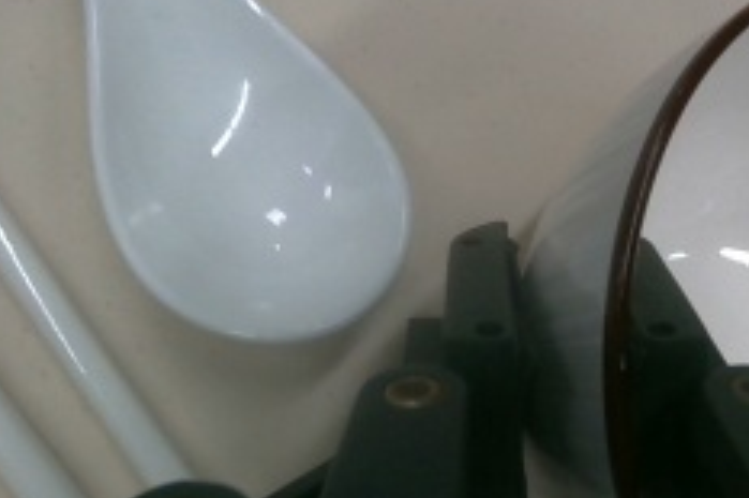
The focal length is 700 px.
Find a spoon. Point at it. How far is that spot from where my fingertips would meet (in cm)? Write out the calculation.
Where the fingertips would meet: at (538, 283), depth ≈ 11.4 cm
Spoon: at (249, 171), depth ≈ 11.3 cm
Forward = object depth − fingertip depth = 11.3 − 11.4 = -0.1 cm
Right of the fingertips ≈ -4.7 cm
Down from the fingertips ≈ -1.8 cm
Straight-line distance = √(forward² + right² + down²) = √((-0.1)² + (-4.7)² + (-1.8)²) = 5.0 cm
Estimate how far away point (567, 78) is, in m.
0.151
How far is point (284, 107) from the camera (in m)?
0.117
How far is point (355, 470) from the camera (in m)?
0.060
